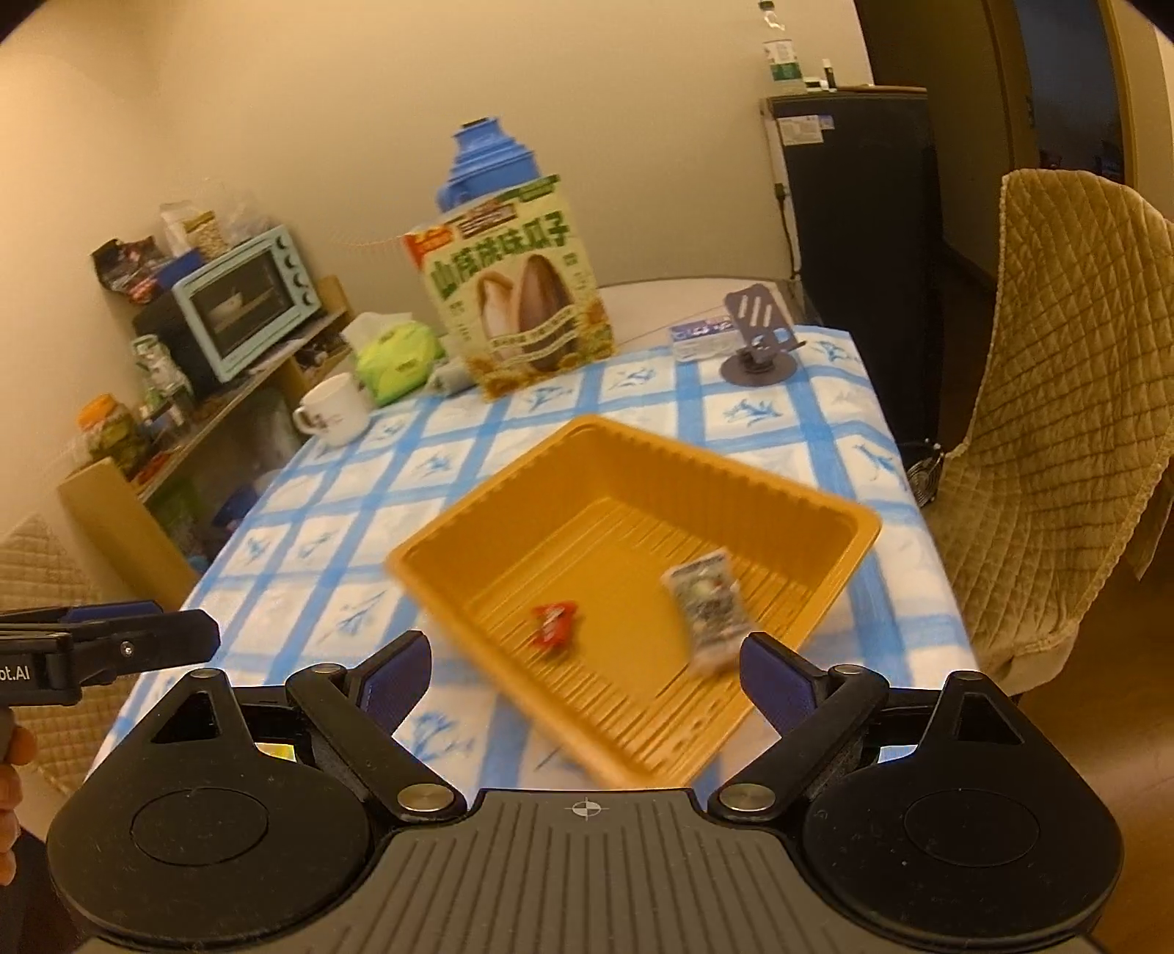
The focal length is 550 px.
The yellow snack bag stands 233 millimetres high.
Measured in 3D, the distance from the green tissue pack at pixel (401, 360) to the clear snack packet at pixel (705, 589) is 634 millimetres.
